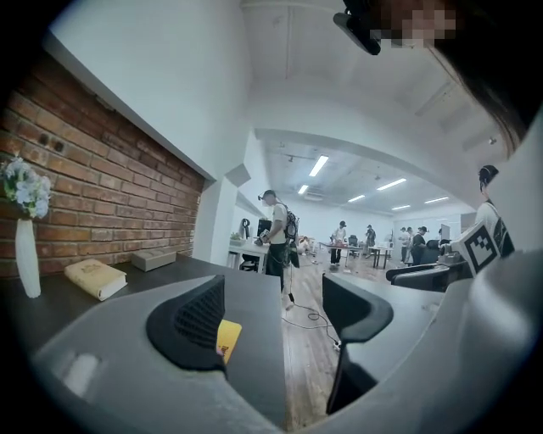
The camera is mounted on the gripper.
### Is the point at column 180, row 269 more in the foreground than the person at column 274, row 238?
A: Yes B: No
A

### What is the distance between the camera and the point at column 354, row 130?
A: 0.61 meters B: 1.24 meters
B

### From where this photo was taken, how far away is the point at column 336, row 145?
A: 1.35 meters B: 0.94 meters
A

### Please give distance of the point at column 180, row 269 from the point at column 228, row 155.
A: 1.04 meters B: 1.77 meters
A

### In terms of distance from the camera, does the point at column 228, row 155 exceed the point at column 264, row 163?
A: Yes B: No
B

